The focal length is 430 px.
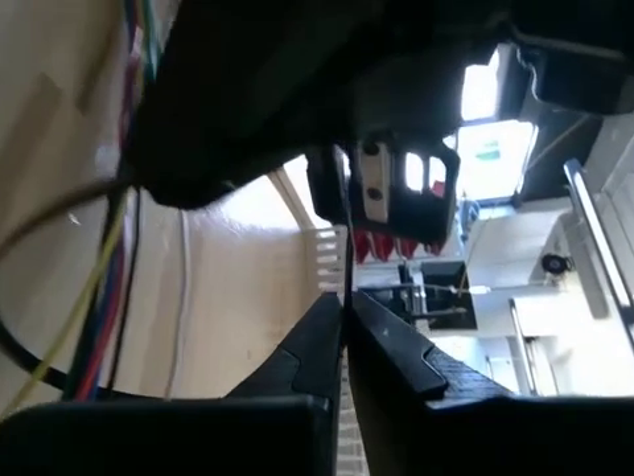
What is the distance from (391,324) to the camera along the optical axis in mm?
84

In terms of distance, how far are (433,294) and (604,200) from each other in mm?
1763

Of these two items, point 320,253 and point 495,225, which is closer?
point 320,253

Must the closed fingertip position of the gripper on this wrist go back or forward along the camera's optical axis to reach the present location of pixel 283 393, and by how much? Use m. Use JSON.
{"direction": "back", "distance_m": 0.051}

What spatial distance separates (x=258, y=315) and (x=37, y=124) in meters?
0.203

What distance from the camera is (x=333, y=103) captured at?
86 millimetres

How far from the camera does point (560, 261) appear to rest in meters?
4.060

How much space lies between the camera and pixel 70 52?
15.0 centimetres

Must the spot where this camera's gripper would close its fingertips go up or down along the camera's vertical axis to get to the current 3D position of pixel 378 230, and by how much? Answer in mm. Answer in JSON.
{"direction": "up", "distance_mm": 22}

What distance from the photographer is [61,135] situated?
0.141 metres

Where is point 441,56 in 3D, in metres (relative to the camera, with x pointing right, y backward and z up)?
(0.029, -0.101, 0.042)

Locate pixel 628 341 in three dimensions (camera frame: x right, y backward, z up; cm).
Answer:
(222.8, -309.7, -74.4)

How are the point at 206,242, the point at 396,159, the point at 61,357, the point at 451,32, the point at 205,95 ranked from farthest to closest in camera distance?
1. the point at 206,242
2. the point at 396,159
3. the point at 61,357
4. the point at 451,32
5. the point at 205,95

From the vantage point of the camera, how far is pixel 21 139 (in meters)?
0.126

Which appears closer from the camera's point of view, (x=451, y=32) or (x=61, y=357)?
(x=451, y=32)

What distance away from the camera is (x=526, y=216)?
400.3 centimetres

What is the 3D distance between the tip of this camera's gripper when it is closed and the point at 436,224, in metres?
0.068

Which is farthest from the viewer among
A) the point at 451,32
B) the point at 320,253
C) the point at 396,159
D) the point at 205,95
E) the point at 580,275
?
the point at 580,275

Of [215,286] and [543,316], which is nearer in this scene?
[215,286]

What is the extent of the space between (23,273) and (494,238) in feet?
14.364

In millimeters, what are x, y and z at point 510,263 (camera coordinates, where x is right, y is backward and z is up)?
(1886, -4222, -253)

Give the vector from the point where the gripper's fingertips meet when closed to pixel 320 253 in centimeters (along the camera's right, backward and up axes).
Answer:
(-0.5, -37.6, 0.2)

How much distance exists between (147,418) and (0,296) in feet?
0.356

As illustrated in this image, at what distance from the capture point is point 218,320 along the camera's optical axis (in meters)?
0.244

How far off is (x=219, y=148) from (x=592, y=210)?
4145mm

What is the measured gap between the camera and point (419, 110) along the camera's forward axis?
0.354 ft

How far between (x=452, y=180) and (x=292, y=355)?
0.338 feet
